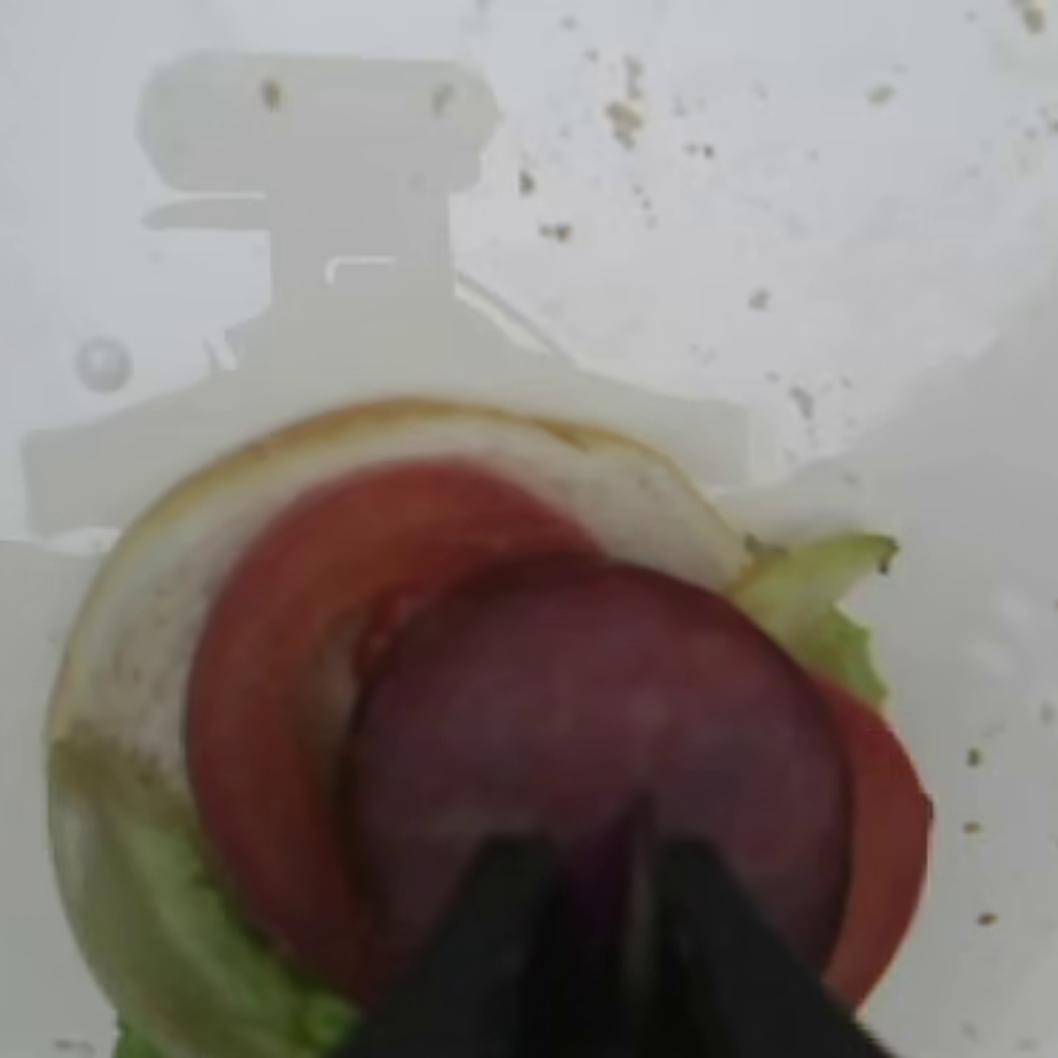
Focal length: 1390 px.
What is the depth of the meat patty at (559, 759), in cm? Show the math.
Physical span ≈ 5.4 cm
Edges: (348, 755), (846, 765)
Span in the image = √((846 − 348)² + (765 − 755)²) = 498 px
Depth = focal length × physical span ÷ span in the image = 1390 × 5.4 ÷ 498 = 15.1 cm
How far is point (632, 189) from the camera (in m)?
0.166
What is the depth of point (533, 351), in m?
0.170
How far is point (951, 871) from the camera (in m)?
0.204
